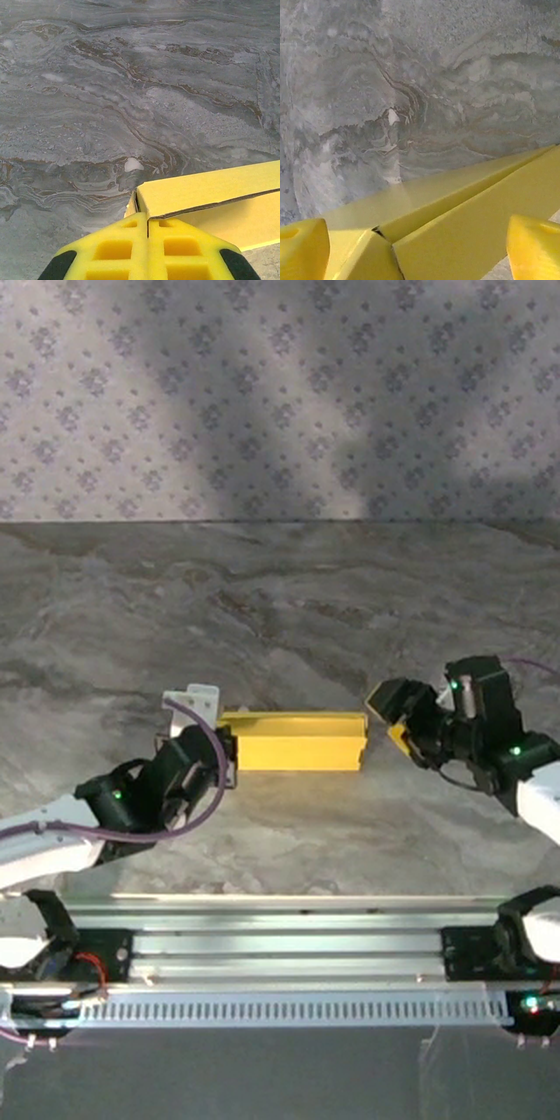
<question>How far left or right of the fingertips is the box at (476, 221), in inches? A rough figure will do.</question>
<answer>Right by 1 in.</answer>
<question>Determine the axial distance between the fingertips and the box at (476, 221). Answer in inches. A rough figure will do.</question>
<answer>1 in.</answer>
